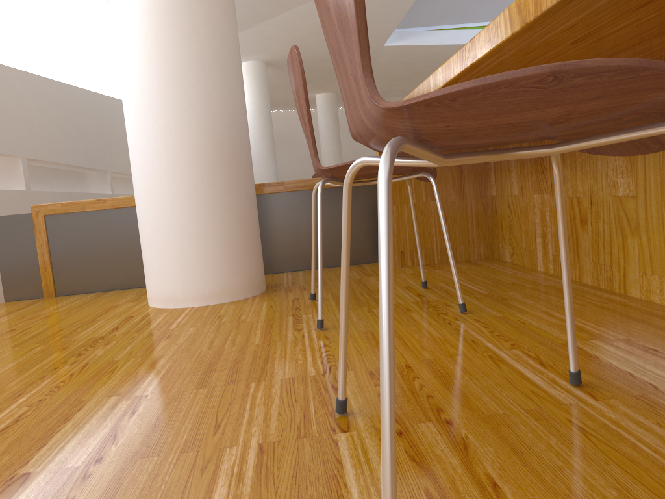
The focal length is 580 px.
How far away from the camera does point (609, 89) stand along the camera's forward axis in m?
0.46

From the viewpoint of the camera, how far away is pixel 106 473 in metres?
0.74

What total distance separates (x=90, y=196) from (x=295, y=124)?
25.8 ft

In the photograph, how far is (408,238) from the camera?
2.40 meters

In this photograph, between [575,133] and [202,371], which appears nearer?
[575,133]

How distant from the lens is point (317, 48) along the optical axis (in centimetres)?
859

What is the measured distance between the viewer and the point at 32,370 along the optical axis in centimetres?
129

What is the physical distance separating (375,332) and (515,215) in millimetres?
1045

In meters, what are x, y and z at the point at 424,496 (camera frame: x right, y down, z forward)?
(0.10, 0.26, 0.61)

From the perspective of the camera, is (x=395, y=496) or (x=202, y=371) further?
(x=202, y=371)

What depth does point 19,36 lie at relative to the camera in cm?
494

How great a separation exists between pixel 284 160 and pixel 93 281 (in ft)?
36.1

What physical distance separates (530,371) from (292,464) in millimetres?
460

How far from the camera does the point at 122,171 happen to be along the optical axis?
7204mm

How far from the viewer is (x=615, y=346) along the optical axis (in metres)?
1.05

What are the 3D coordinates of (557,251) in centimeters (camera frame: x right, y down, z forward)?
(72, 1, 184)

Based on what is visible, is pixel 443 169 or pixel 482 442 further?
pixel 443 169

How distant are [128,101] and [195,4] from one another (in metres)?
0.39

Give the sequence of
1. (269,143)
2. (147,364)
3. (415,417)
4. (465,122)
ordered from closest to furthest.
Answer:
(465,122)
(415,417)
(147,364)
(269,143)

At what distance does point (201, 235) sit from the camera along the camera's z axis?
1.91 m

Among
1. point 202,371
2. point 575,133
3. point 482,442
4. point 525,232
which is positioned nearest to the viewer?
point 575,133

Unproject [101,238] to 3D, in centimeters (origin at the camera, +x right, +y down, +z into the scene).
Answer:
(-102, -5, 254)

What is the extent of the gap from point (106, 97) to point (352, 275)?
5.68 metres
